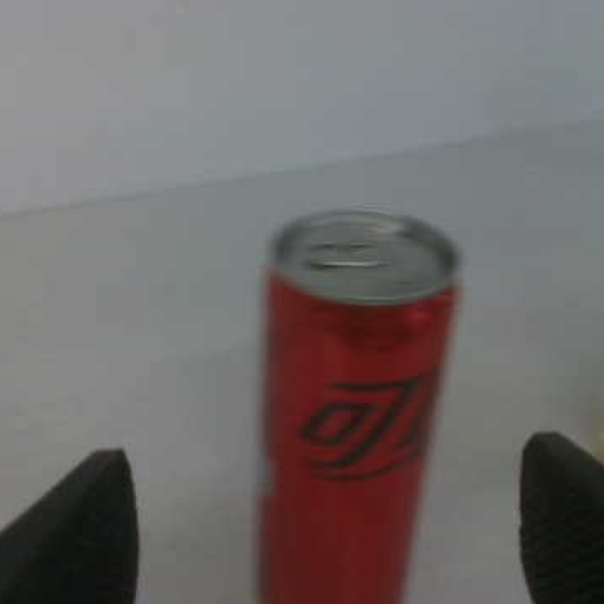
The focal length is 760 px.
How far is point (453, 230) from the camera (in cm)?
56.0
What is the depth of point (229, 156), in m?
0.626
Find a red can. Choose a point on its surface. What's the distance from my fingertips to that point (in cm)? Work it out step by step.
Where the fingertips would meet: at (335, 498), depth: about 11.9 cm
Red can: at (361, 301), depth: about 18.9 cm
Forward = object depth - fingertip depth = 18.9 - 11.9 = 7.0 cm
Right of the fingertips: about 0.9 cm
Down from the fingertips: about -3.1 cm
Distance = sqrt(forward^2 + right^2 + down^2) = sqrt(7.0^2 + 0.9^2 + (-3.1)^2) = 7.7 cm
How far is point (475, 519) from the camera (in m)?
0.325
